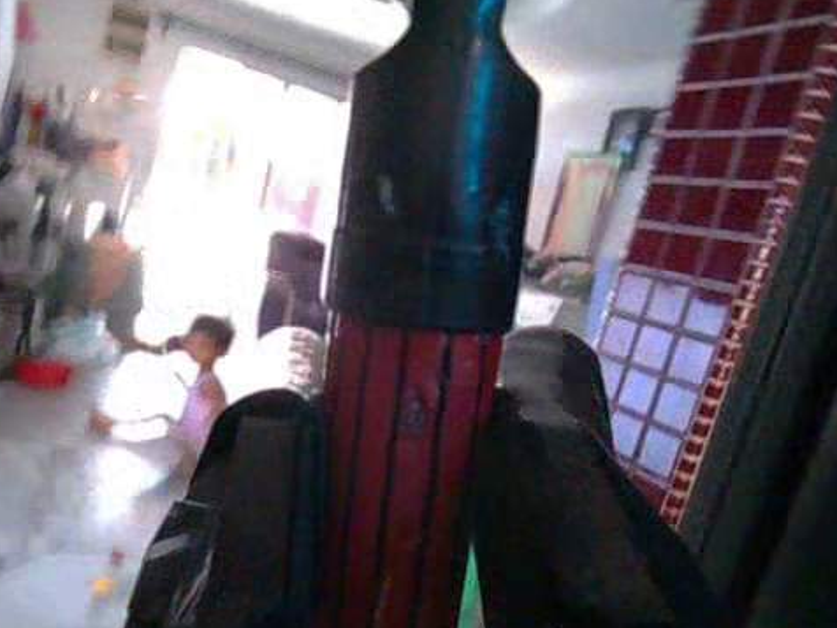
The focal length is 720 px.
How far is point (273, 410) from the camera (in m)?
0.09
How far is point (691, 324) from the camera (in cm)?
71.4
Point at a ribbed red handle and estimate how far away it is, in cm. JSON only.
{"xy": [410, 394], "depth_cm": 8.0}
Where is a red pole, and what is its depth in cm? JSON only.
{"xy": [426, 268], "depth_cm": 7.7}
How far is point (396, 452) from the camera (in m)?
0.08
